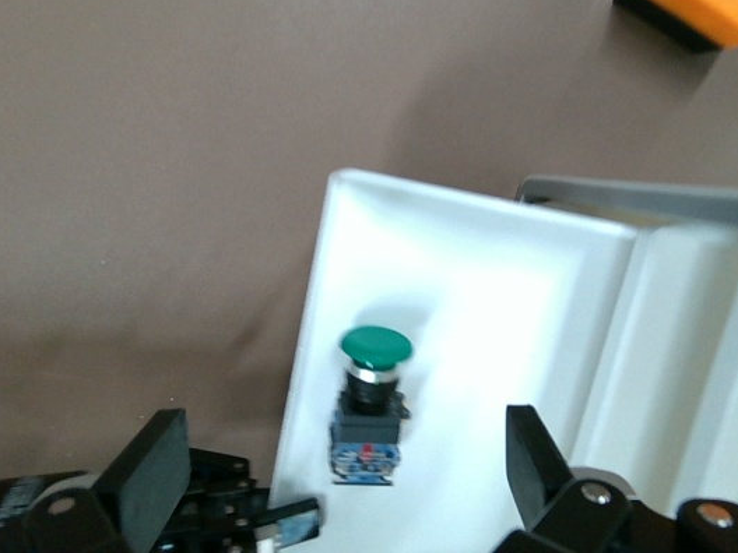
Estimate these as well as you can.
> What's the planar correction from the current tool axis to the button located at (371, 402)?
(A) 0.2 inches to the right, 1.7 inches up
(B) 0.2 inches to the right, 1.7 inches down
(B)
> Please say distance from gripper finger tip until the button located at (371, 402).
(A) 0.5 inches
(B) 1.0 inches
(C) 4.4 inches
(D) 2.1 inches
(C)
